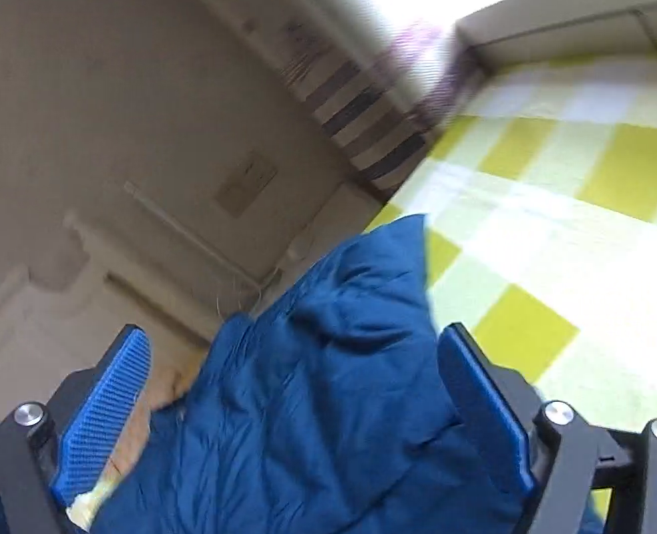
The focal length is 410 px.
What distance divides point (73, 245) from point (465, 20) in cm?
116.1

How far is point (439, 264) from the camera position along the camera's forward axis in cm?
27.7

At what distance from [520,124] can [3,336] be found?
154.2 cm

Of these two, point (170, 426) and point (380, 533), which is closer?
point (380, 533)

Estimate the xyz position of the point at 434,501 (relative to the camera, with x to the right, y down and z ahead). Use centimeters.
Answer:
(4.0, 8.6, 13.1)

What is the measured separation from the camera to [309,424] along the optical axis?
21.6 centimetres

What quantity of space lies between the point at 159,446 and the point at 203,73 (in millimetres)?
905

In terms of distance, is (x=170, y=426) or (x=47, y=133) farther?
(x=47, y=133)

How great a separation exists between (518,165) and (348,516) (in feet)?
0.78

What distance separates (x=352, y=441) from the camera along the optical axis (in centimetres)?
17.8

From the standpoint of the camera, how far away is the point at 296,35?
0.68m

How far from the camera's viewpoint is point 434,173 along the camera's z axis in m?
0.36

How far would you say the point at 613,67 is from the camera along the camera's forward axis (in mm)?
211

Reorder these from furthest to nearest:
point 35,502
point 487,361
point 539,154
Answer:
point 539,154
point 487,361
point 35,502

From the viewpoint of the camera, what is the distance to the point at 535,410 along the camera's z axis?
7.8cm

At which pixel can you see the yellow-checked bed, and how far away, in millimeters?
[595, 248], 170 millimeters

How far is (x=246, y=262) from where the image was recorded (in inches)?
45.33

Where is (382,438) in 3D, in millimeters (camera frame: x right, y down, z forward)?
(24, 74, 166)
